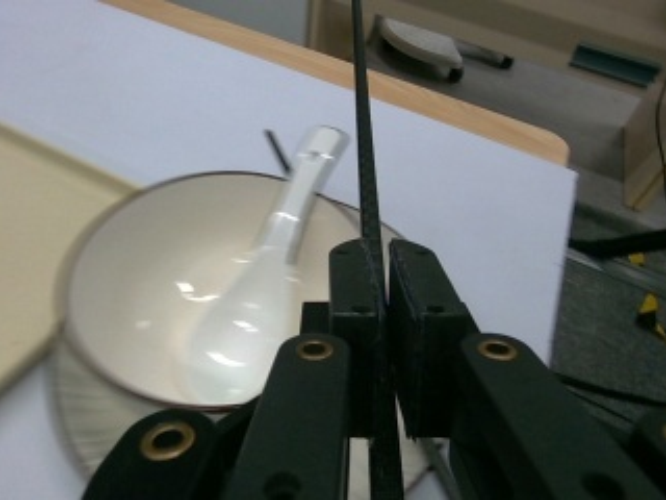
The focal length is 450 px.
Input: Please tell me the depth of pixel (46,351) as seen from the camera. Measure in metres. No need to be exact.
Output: roughly 0.21 metres
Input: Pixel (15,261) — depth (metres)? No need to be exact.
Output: roughly 0.24 metres
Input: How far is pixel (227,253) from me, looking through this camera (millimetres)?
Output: roughly 205 millimetres
